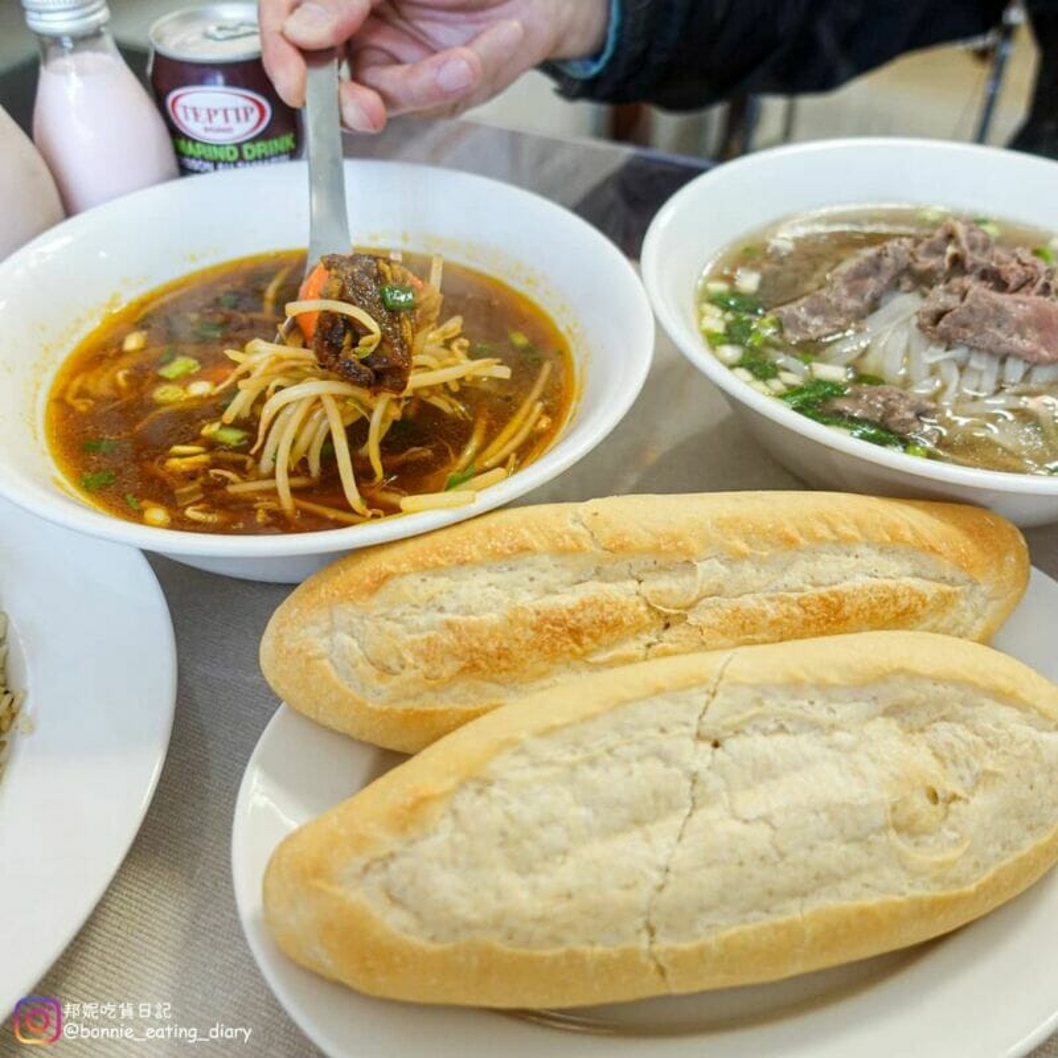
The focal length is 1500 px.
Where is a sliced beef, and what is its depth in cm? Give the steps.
Location: (845, 294)
Edges: (784, 336), (913, 245)
Apparent span = sqrt((913 - 784)^2 + (336 - 245)^2) = 158 px
True span: about 5.1 cm
Depth = focal length * true span / apparent span = 1500 * 5.1 / 158 = 48.4 cm
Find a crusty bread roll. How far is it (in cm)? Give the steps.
Location: (620, 598)
Edges: (261, 651), (1017, 534)
Apparent span = sqrt((1017 - 261)^2 + (651 - 534)^2) = 765 px
True span: about 19.7 cm
Depth = focal length * true span / apparent span = 1500 * 19.7 / 765 = 38.6 cm
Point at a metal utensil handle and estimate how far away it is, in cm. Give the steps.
Location: (325, 160)
Edges: (320, 52), (328, 253)
Apparent span = sqrt((328 - 320)^2 + (253 - 52)^2) = 201 px
True span: about 6.5 cm
Depth = focal length * true span / apparent span = 1500 * 6.5 / 201 = 48.5 cm
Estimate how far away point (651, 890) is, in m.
0.332
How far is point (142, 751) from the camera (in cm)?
36.9
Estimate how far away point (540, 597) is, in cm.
38.1
